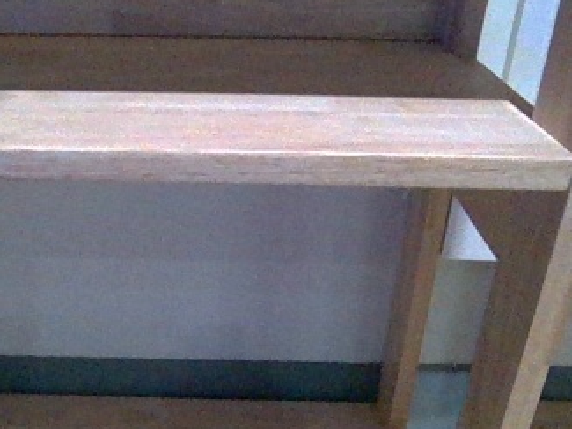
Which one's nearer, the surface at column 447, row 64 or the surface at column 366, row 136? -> The surface at column 366, row 136.
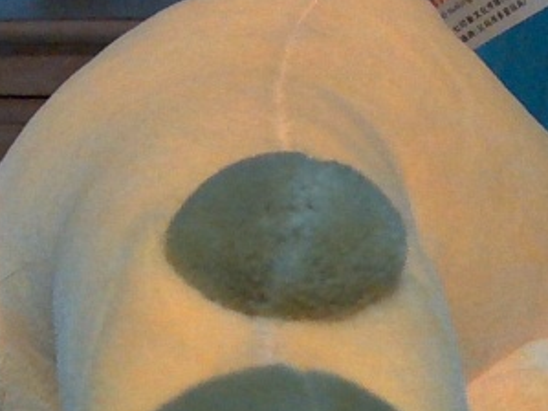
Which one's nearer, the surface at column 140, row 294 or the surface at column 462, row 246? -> The surface at column 140, row 294.
